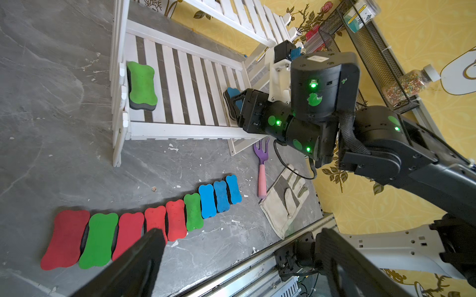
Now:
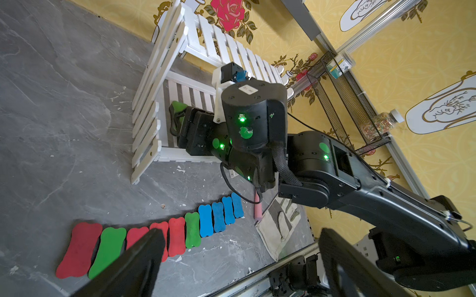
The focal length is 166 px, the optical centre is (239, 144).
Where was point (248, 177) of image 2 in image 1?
moved
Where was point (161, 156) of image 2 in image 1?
[133, 134]
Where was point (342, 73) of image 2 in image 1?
[363, 24]
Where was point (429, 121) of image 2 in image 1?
[471, 78]
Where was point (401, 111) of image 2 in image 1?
[437, 68]
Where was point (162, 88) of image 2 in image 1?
[136, 48]
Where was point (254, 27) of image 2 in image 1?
out of view
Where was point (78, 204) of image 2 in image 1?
[51, 192]
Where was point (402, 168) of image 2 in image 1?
hidden
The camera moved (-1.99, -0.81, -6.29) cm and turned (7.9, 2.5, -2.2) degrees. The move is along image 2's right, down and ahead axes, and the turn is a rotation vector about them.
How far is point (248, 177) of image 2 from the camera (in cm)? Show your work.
Match in image 1: it moved, so can't triangulate
Estimated depth ≈ 22.2 cm
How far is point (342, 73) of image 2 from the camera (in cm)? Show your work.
Match in image 1: (363, 24)
Lens distortion: small, but non-square pixels can throw off triangulation
Estimated depth ≈ 72.4 cm
